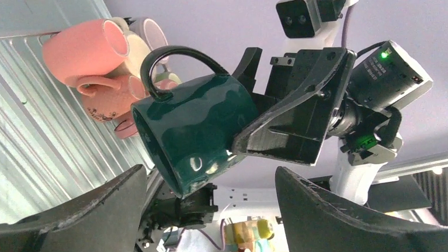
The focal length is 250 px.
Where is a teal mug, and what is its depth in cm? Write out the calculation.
Pixel: (191, 117)
Edges: (151, 52), (227, 168)
Apparent span = √((227 − 151)² + (168 − 52)²) = 139 px
True span ≈ 10.3 cm
Depth = focal length × true span ÷ apparent span = 250 × 10.3 ÷ 139 = 18.5 cm
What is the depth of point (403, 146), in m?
0.736
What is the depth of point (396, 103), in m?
0.268
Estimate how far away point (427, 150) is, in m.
0.732
